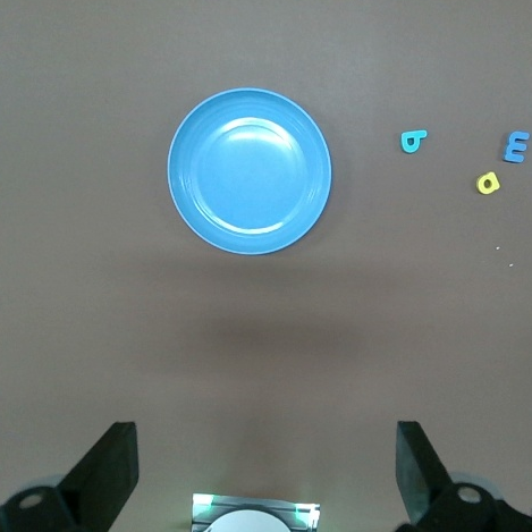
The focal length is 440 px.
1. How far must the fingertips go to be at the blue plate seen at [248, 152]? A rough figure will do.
43cm
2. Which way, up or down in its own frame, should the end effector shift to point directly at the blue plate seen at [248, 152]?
up
